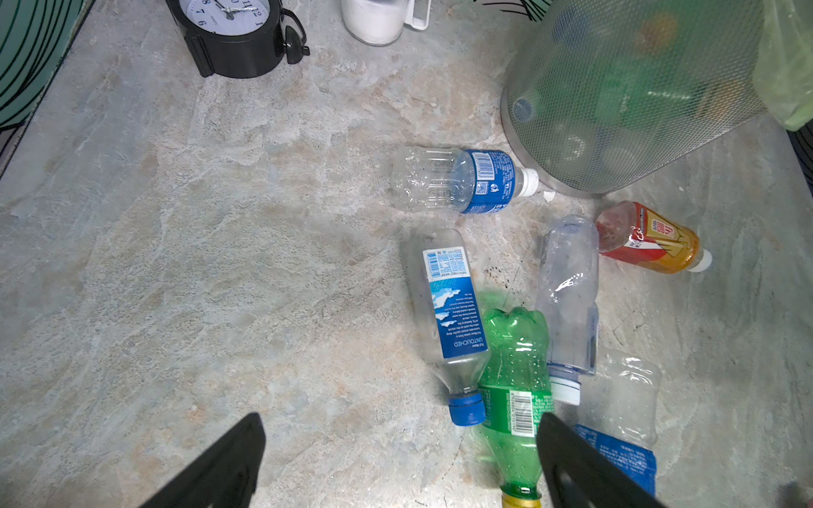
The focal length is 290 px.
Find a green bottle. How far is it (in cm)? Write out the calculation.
Location: (515, 382)
Opposite edges: (485, 409), (552, 406)
Span in the image = sqrt((552 - 485)^2 + (409 - 406)^2) = 67 px
Actual span: about 5.4 cm
Depth = focal length * actual span / span in the image = 290 * 5.4 / 67 = 23.4 cm
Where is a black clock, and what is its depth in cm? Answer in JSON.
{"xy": [238, 45], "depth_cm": 29.2}
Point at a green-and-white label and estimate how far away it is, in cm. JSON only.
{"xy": [515, 408], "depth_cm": 23.4}
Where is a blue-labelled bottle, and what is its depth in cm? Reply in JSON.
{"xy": [455, 352], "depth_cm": 23.7}
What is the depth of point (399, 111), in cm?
36.1
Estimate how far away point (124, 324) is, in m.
0.238
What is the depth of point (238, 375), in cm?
24.6
